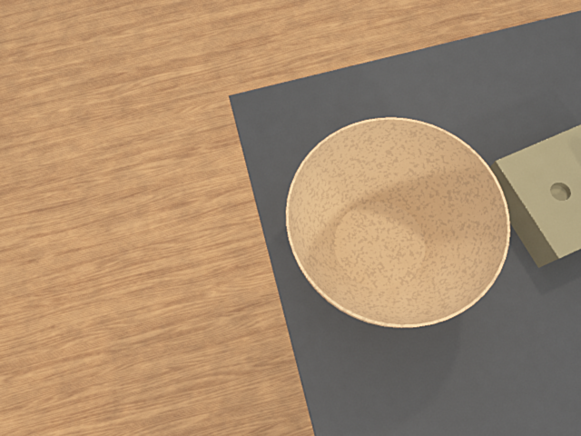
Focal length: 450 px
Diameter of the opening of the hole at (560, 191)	0.022 m
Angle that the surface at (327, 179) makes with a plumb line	27 degrees
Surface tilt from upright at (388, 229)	90 degrees
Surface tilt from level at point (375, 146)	70 degrees
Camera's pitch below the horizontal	71 degrees
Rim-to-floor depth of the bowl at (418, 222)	0.105 m
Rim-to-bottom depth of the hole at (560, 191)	0.008 m
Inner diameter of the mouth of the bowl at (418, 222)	0.207 m
